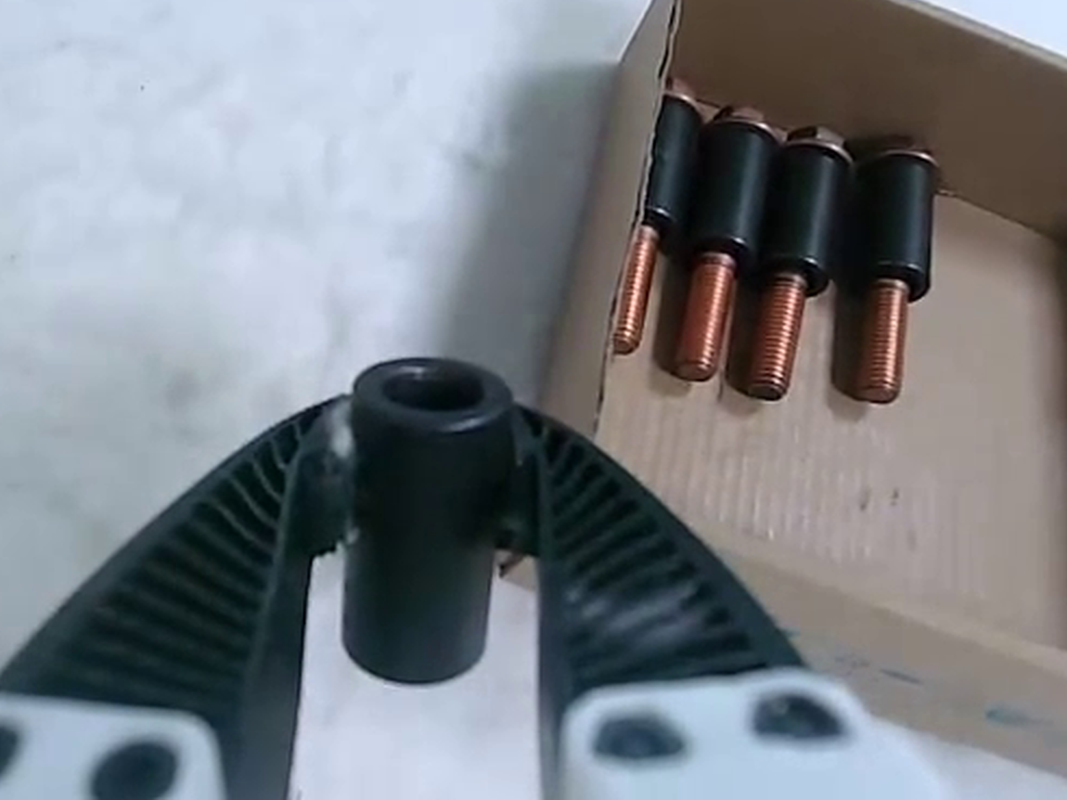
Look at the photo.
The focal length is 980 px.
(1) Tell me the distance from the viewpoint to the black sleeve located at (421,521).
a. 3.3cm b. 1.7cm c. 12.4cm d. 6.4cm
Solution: c.
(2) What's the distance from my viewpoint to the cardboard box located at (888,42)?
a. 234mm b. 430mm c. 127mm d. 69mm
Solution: a.
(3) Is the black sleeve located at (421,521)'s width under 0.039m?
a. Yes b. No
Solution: a.
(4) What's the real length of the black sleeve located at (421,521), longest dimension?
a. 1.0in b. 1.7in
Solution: b.
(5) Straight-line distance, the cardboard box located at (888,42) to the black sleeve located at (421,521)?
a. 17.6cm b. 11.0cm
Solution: a.
